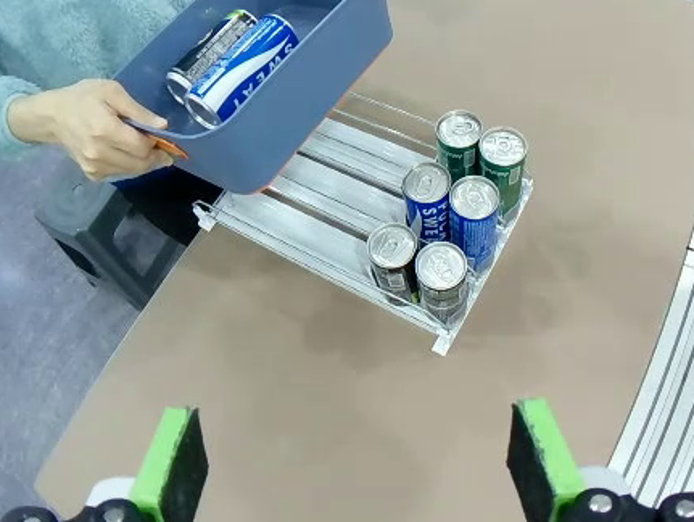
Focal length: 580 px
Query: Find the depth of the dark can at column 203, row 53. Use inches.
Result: Its depth is about 22.4in.
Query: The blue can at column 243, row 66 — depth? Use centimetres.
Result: 55.2cm from the camera.
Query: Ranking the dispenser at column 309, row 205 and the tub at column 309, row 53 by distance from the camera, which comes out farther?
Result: The dispenser is the more distant one.
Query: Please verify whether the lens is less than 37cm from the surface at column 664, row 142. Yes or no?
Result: no
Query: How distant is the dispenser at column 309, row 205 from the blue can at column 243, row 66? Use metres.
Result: Estimated: 0.252m.
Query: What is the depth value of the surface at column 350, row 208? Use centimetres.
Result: The camera is 75.2cm from the surface at column 350, row 208.
